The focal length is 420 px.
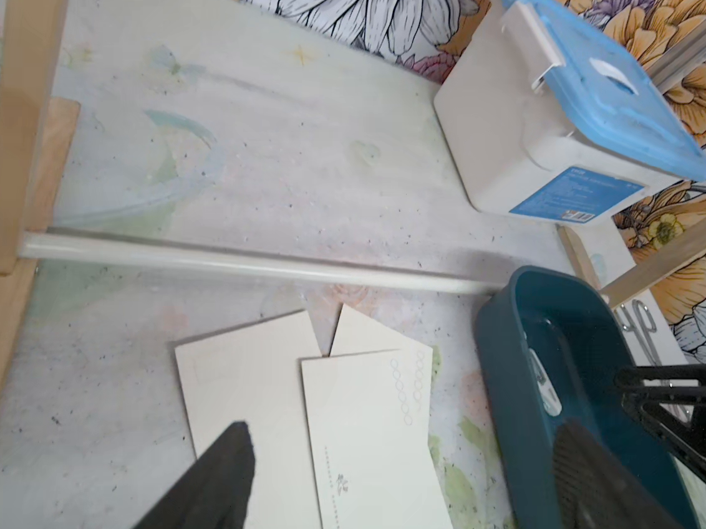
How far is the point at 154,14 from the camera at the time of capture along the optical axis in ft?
1.307

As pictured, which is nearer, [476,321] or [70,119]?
[70,119]

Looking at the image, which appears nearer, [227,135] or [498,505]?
[498,505]

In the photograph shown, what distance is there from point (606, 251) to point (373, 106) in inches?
17.34

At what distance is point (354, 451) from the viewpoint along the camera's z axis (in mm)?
308

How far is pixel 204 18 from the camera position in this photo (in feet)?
1.401

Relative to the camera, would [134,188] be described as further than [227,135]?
No

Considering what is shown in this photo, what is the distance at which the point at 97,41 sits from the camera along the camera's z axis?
35.8 centimetres

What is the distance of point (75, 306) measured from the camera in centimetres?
27.1

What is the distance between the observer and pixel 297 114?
432 millimetres

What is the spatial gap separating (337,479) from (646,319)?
0.541 m

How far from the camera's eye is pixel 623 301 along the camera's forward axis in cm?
50.6

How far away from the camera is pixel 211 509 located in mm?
86

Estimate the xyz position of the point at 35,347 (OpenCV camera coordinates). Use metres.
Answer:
(-0.165, 0.039, 0.255)

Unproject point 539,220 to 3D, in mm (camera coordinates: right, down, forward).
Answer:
(260, -57, 554)

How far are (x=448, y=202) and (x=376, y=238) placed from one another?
130 mm

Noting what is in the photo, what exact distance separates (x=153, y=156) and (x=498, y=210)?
373 millimetres
